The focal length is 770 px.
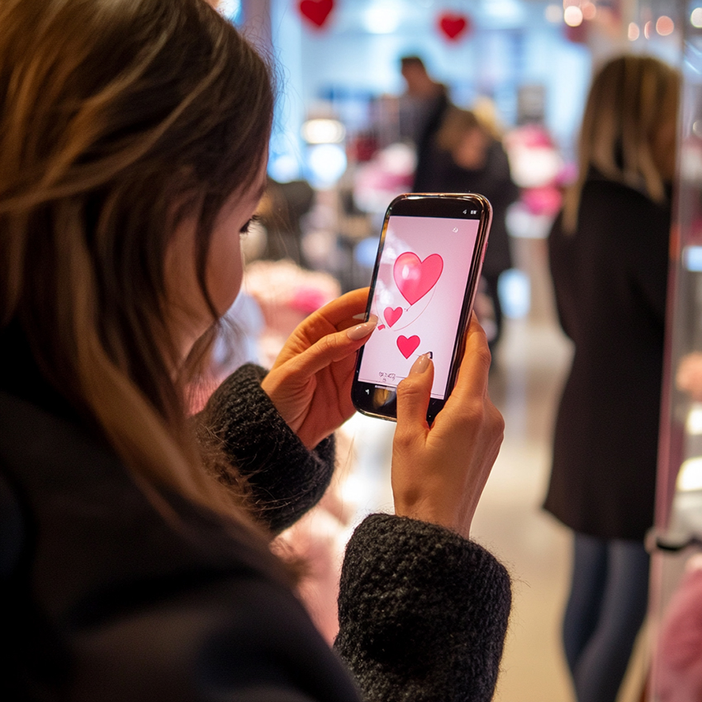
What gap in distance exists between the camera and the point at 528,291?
20.0ft

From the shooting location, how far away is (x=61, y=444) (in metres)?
0.39

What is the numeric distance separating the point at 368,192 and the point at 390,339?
19.2ft

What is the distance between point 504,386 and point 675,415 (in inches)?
131

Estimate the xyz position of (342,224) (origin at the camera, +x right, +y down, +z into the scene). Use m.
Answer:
(-0.07, -1.01, 6.14)

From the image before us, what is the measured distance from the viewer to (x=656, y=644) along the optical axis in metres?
1.28

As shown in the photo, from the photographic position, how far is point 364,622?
552 mm

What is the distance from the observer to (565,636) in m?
1.69

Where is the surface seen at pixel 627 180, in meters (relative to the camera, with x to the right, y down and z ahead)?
(0.56, -0.34, 1.56)

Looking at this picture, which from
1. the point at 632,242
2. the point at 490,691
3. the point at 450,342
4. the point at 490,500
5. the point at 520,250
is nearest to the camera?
the point at 490,691

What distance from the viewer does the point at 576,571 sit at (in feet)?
5.47

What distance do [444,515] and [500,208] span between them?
381 centimetres

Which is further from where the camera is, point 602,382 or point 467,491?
point 602,382

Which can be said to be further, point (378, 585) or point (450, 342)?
point (450, 342)

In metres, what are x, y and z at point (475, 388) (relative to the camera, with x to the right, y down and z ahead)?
(0.10, 0.03, 0.61)

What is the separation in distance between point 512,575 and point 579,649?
122 cm

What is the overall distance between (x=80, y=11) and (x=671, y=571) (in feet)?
4.10

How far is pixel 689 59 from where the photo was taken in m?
1.14

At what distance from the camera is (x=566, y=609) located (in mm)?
1688

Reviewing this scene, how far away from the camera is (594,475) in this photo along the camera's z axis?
5.21 ft

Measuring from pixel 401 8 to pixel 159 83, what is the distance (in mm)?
8301

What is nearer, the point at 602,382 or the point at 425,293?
the point at 425,293

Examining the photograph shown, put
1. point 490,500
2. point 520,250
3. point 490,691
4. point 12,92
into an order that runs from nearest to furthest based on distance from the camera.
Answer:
point 12,92, point 490,691, point 490,500, point 520,250
